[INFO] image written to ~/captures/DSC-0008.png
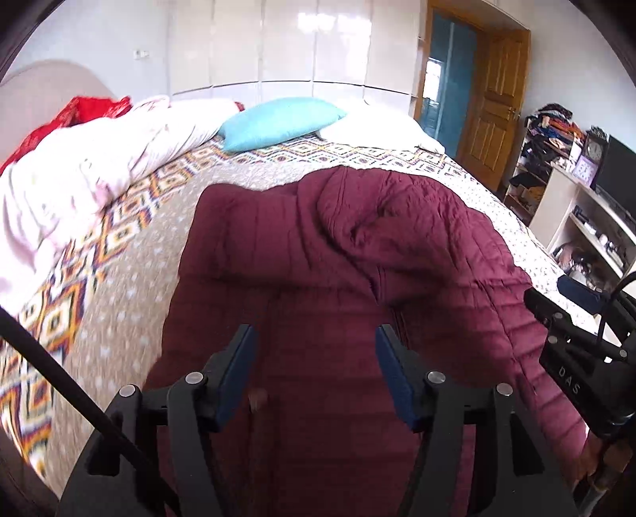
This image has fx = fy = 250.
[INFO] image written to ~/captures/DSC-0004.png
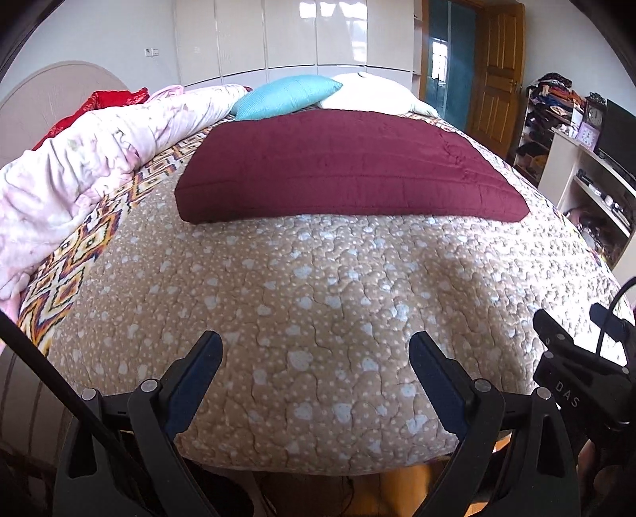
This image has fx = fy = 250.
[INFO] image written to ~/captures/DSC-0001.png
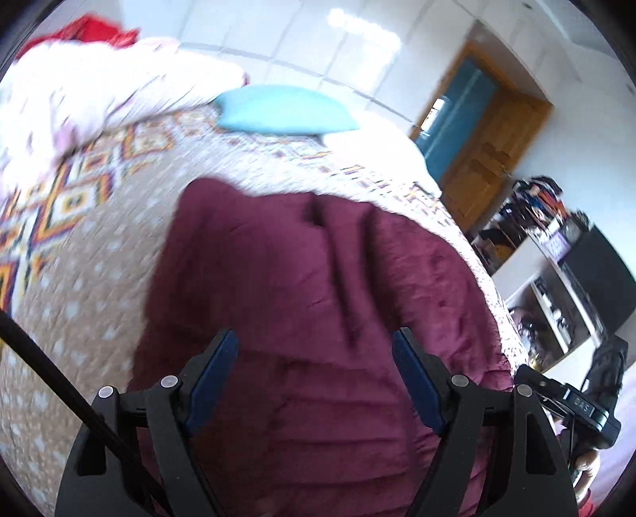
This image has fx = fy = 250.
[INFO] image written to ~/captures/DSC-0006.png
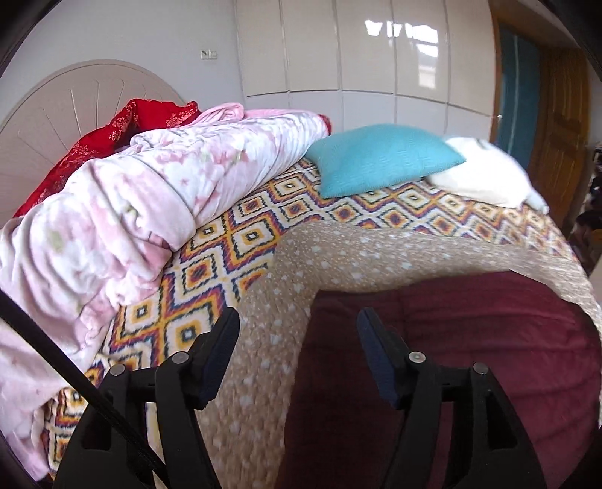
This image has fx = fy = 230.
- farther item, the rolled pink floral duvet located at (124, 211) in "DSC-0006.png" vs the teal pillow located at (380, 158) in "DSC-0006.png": The teal pillow
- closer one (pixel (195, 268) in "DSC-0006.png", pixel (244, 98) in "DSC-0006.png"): Pixel (195, 268) in "DSC-0006.png"
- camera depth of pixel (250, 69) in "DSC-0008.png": 148.0 cm
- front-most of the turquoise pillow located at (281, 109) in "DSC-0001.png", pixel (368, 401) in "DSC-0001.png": Pixel (368, 401) in "DSC-0001.png"
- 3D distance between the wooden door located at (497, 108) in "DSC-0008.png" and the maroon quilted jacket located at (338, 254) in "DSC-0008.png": 304.8 cm
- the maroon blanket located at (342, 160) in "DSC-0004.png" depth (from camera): 27.8 cm
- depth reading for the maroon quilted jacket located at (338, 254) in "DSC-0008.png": 26.0 cm
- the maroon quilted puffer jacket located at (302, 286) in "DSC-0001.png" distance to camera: 22.2 cm
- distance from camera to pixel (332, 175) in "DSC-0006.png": 56.4 cm
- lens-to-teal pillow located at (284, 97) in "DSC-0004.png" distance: 76.7 cm
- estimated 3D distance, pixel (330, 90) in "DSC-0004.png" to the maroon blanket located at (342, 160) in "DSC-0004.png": 76.3 cm
